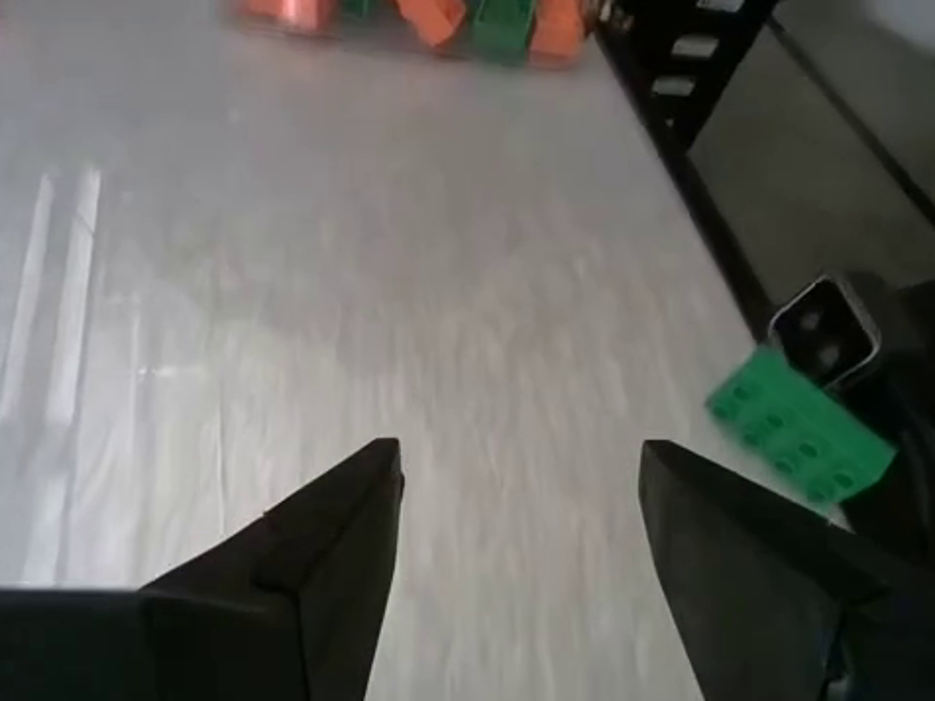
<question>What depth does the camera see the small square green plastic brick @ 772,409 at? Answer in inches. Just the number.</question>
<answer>10.1</answer>
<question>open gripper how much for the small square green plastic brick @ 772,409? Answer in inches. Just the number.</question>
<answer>1.4</answer>
